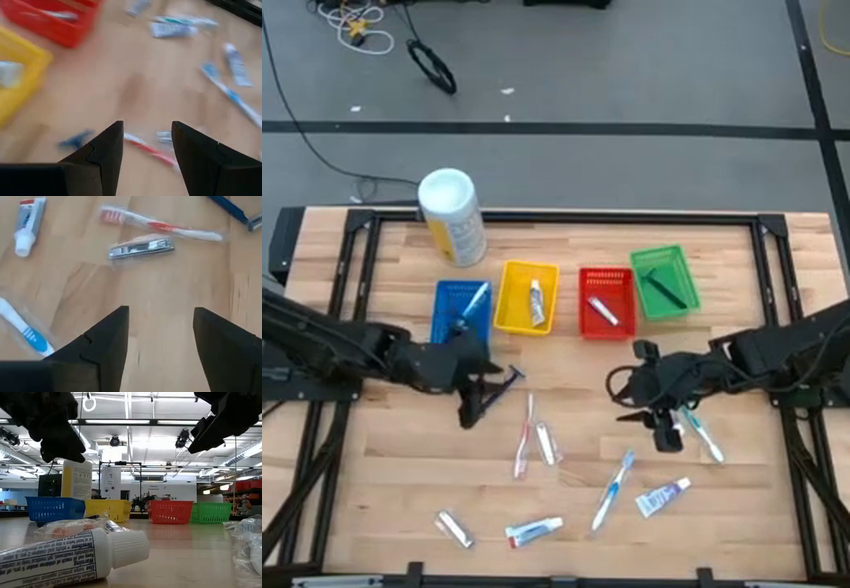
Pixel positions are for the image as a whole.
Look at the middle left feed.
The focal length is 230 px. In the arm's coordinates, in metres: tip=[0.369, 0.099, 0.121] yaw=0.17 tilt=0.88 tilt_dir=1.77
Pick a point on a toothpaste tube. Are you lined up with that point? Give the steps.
Toothpaste tube: at (28, 224)
Going straight down, the gripper lands at: (159, 362)
Gap right in the picture ~ -0.159 m
Gap up in the picture ~ 0.162 m
Picture right, in the arm's axes = (cos(yaw), sin(yaw)) = (cos(0.17), sin(0.17)) = (0.986, 0.169)
Picture up, in the arm's axes = (-sin(yaw), cos(yaw)) = (-0.169, 0.986)
Move = gap right * picture right + gap up * picture up = -0.159 * (0.986, 0.169) + 0.162 * (-0.169, 0.986) = (-0.184, 0.133) m
Goal = tip + move = (0.369, 0.099) + (-0.184, 0.133) = (0.185, 0.232) m
Length of the move = sqrt((-0.184)**2 + 0.133**2) = 0.227 m
Lined up (within 0.02 m)? 0.227 >= 0.02, so no
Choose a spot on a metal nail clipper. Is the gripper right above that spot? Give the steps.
Metal nail clipper: at (140, 250)
Going straight down, the gripper lands at: (159, 362)
Gap right in the picture ~ -0.018 m
Gap up in the picture ~ 0.124 m
Picture right, in the arm's axes = (cos(yaw), sin(yaw)) = (cos(0.17), sin(0.17)) = (0.986, 0.169)
Picture up, in the arm's axes = (-sin(yaw), cos(yaw)) = (-0.169, 0.986)
Move = gap right * picture right + gap up * picture up = -0.018 * (0.986, 0.169) + 0.124 * (-0.169, 0.986) = (-0.039, 0.119) m
Goal = tip + move = (0.369, 0.099) + (-0.039, 0.119) = (0.330, 0.218) m
Length of the move = sqrt((-0.039)**2 + 0.119**2) = 0.125 m
Lined up (within 0.02 m)? 0.125 >= 0.02, so no
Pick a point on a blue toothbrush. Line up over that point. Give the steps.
Blue toothbrush: at (21, 323)
Going straight down, the gripper lands at: (159, 362)
Gap right in the picture ~ -0.140 m
Gap up in the picture ~ 0.036 m
Picture right, in the arm's axes = (cos(yaw), sin(yaw)) = (cos(0.17), sin(0.17)) = (0.986, 0.169)
Picture up, in the arm's axes = (-sin(yaw), cos(yaw)) = (-0.169, 0.986)
Move = gap right * picture right + gap up * picture up = -0.140 * (0.986, 0.169) + 0.036 * (-0.169, 0.986) = (-0.144, 0.012) m
Goal = tip + move = (0.369, 0.099) + (-0.144, 0.012) = (0.225, 0.111) m
Length of the move = sqrt((-0.144)**2 + 0.012**2) = 0.144 m
Lined up to begin with (within 0.02 m)? 0.144 >= 0.02, so no
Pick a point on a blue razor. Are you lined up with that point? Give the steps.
Blue razor: at (231, 206)
Going straight down, the gripper lands at: (159, 362)
Gap right in the picture ~ 0.101 m
Gap up in the picture ~ 0.193 m
Picture right, in the arm's axes = (cos(yaw), sin(yaw)) = (cos(0.17), sin(0.17)) = (0.986, 0.169)
Picture up, in the arm's axes = (-sin(yaw), cos(yaw)) = (-0.169, 0.986)
Move = gap right * picture right + gap up * picture up = 0.101 * (0.986, 0.169) + 0.193 * (-0.169, 0.986) = (0.067, 0.207) m
Goal = tip + move = (0.369, 0.099) + (0.067, 0.207) = (0.436, 0.306) m
Length of the move = sqrt(0.067**2 + 0.207**2) = 0.218 m
Lined up (within 0.02 m)? 0.218 >= 0.02, so no
